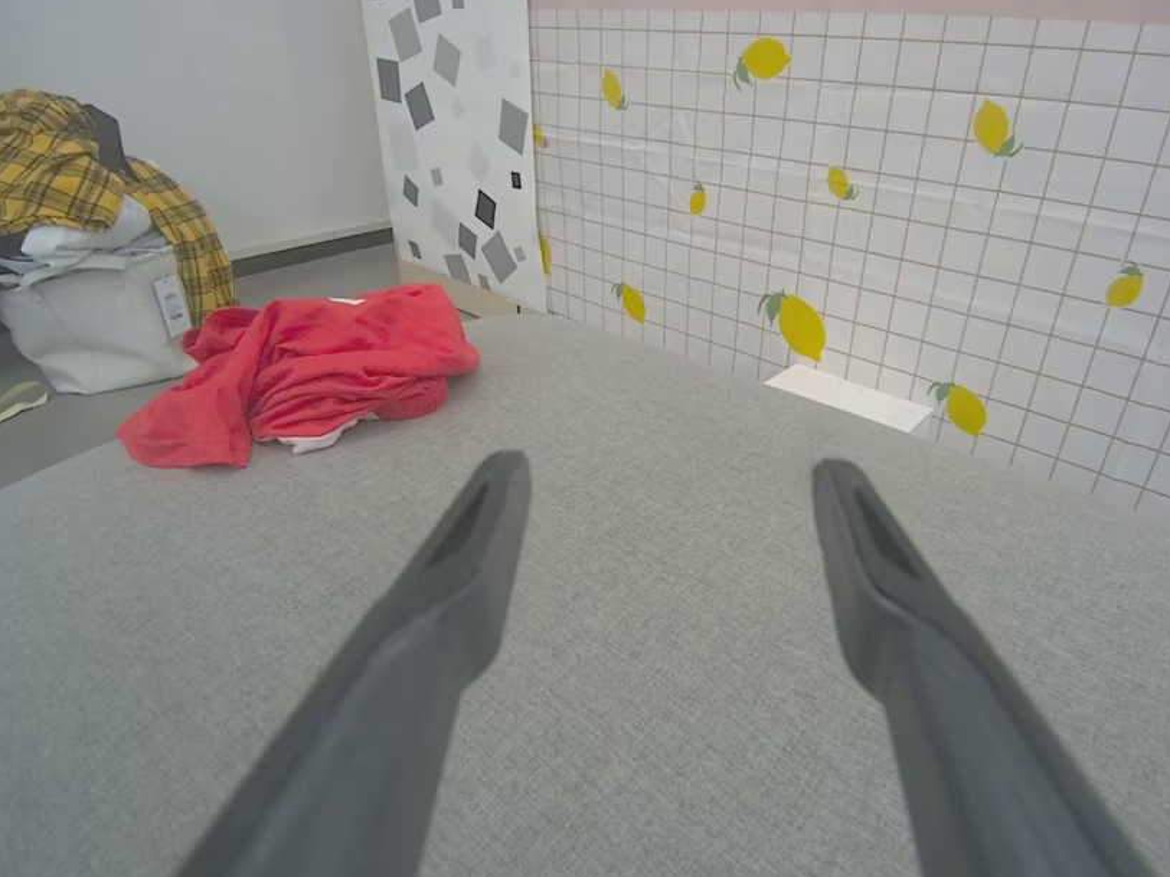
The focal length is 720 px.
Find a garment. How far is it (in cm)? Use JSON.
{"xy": [314, 363], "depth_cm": 43.3}
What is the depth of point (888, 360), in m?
0.981
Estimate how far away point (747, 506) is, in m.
0.382
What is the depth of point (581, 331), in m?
0.648
